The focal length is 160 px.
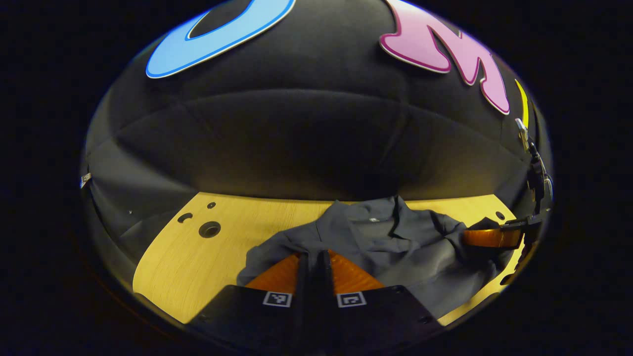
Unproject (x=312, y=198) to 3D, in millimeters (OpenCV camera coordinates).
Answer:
(-9, 39, 332)

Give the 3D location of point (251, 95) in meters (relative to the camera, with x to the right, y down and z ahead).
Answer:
(-0.086, -0.131, 0.170)

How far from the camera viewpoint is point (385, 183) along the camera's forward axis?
287mm

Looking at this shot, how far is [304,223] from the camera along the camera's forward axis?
11.39 inches

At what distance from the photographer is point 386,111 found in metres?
0.181

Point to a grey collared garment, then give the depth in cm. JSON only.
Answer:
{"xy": [390, 242], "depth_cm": 21.1}

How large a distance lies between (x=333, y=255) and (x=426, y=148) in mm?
241

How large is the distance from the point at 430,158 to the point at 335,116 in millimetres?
199

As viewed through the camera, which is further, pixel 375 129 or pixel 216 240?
pixel 216 240

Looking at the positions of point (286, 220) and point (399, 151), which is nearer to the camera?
point (399, 151)

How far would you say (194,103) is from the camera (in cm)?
16.4

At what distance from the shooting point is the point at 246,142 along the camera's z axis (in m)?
0.226

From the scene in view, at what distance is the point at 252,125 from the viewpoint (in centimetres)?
20.4

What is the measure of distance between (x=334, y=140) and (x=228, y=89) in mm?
177

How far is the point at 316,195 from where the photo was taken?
0.323 metres

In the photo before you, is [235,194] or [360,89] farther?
[235,194]

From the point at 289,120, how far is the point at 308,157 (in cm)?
7.5

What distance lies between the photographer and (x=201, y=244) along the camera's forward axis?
0.718 ft

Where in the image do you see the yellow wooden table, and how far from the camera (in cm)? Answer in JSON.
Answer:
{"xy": [197, 257], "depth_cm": 19.0}
